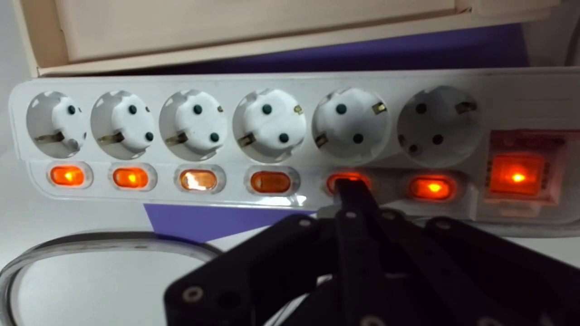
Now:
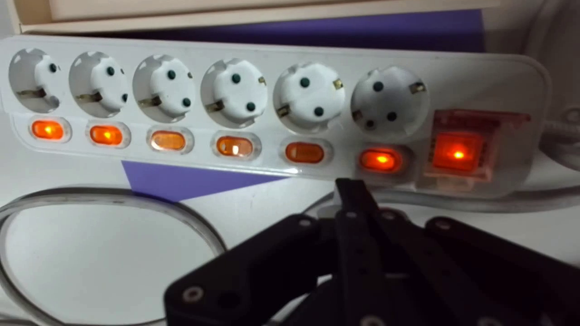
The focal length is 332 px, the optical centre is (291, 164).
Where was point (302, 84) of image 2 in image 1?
[339, 111]
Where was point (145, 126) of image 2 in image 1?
[173, 165]
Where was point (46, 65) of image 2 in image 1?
[64, 108]
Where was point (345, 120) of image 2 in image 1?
[391, 146]
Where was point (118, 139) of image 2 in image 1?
[144, 181]
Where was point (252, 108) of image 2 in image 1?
[285, 140]
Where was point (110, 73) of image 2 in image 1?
[132, 112]
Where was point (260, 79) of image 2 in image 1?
[295, 109]
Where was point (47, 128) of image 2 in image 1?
[67, 174]
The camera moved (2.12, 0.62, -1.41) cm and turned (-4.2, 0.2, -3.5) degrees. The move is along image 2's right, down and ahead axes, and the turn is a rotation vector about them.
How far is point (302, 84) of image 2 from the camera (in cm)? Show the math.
Same point in image 1: (339, 111)
Lens distortion: small
Without the rotation = (339, 111) rotated by (4.2, -0.2, 3.5) degrees = (342, 89)
Shift in x = 342 − 302 = 40 px
Pixels from centre = 342 − 291 = 51 px
Depth = (focal length × move right − pixels from centre × move ahead) ÷ shift = (332 × 2.12 − 51 × (-1.41)) ÷ 40 = (703.84 − (-71.91)) ÷ 40 = 775.75 ÷ 40 = 19.4 cm
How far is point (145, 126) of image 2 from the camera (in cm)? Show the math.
Same point in image 1: (173, 165)
Lens distortion: small
Without the rotation = (173, 165) rotated by (4.2, -0.2, 3.5) degrees = (172, 133)
Shift in x = 172 − 145 = 27 px
Pixels from centre = 172 − 291 = -119 px
Depth = (focal length × move right − pixels from centre × move ahead) ÷ shift = (332 × 2.12 − (-119) × (-1.41)) ÷ 27 = (703.84 − 167.79) ÷ 27 = 536.05 ÷ 27 = 19.9 cm
